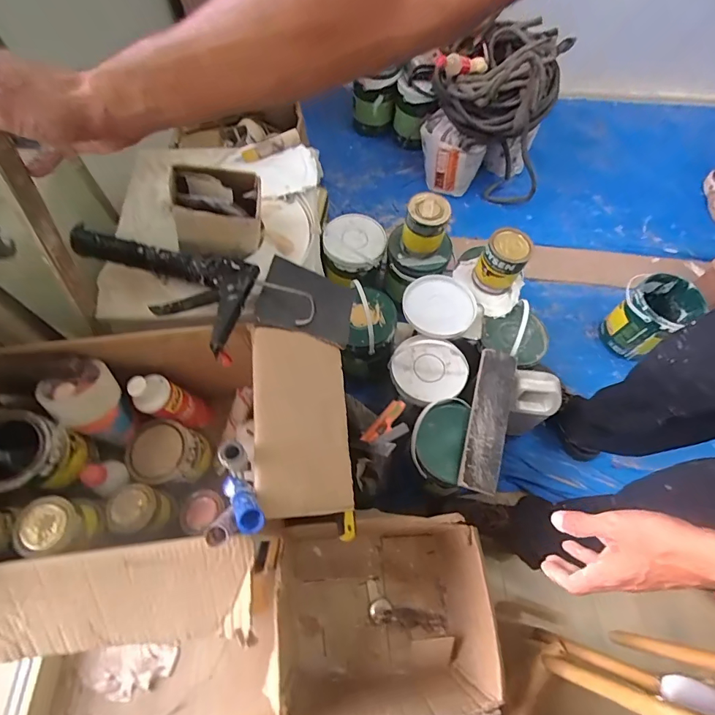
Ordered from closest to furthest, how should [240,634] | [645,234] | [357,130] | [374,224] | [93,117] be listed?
[93,117] → [240,634] → [374,224] → [645,234] → [357,130]

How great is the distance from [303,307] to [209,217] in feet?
0.631

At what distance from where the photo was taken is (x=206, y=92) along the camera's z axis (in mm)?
305

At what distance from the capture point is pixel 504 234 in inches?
38.33

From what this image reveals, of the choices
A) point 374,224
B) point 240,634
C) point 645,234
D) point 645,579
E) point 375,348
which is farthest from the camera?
point 645,234

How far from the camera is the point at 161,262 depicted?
24.45 inches

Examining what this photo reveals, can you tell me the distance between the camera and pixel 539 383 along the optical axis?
3.004 ft

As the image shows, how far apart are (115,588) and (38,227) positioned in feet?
1.405

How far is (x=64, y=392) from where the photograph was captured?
1.884 ft

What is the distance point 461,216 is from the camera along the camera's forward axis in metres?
1.458

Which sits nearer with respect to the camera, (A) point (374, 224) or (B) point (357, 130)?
(A) point (374, 224)

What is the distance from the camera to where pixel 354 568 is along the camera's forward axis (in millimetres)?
958

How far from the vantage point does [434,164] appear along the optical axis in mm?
1483

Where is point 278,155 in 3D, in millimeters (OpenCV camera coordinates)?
(-158, -403, 815)

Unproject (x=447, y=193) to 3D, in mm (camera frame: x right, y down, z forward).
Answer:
(335, -613, 1527)

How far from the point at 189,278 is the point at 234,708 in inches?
33.85

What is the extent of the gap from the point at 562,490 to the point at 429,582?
15.78 inches

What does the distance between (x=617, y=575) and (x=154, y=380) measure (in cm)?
64.4

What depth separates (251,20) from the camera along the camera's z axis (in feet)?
0.839

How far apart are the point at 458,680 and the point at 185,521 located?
0.603m

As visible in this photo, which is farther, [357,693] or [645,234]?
[645,234]

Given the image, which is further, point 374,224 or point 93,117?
point 374,224

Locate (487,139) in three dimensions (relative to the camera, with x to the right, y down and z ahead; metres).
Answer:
(0.445, -0.744, 1.393)
